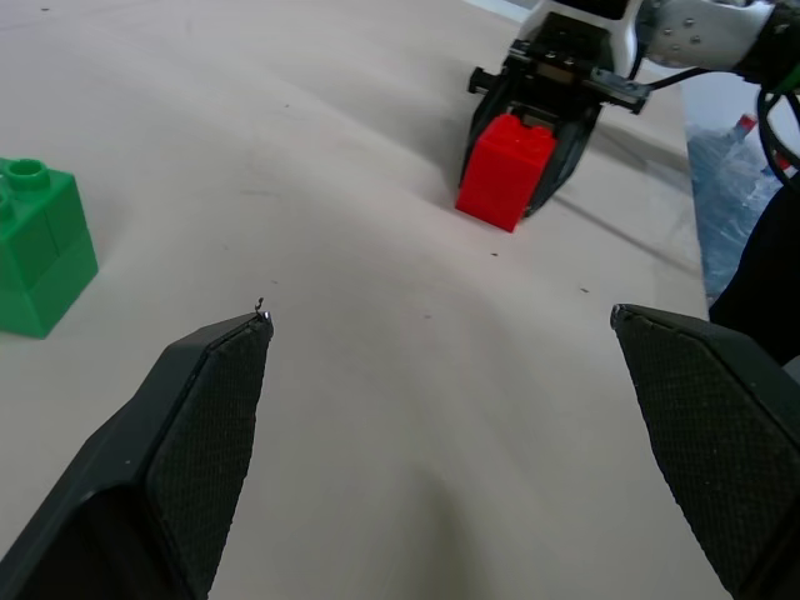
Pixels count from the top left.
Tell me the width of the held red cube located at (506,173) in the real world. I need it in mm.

34mm.

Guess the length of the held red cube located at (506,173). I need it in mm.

50mm.

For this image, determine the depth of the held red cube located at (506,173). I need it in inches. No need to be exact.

9in.

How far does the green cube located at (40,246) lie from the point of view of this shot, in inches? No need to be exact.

6in.

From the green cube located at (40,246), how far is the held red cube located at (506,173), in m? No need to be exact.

0.18m.

